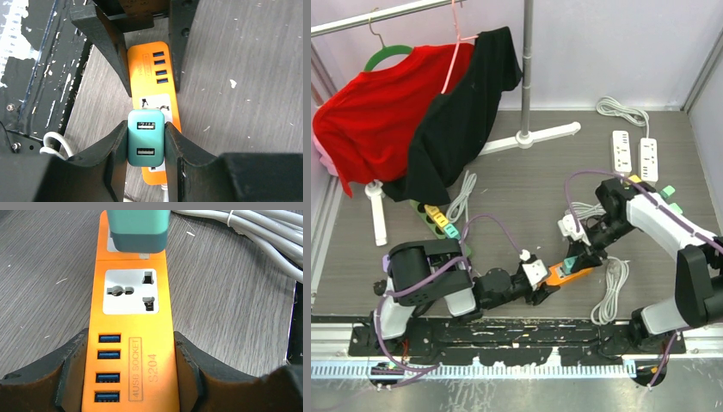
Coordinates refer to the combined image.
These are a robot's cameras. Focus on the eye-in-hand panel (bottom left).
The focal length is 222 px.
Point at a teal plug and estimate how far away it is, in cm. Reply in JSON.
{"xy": [137, 216], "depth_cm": 9.2}
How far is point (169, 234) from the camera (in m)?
0.21
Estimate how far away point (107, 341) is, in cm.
12.4
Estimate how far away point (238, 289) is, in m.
0.18
